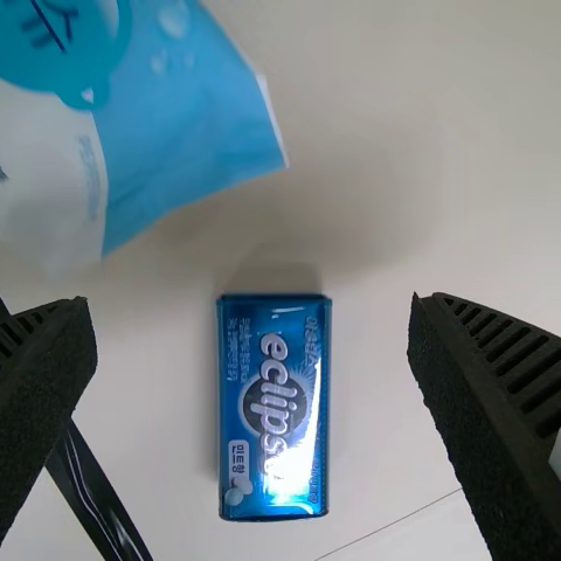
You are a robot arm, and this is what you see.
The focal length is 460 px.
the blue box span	8 cm
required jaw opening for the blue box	4 cm
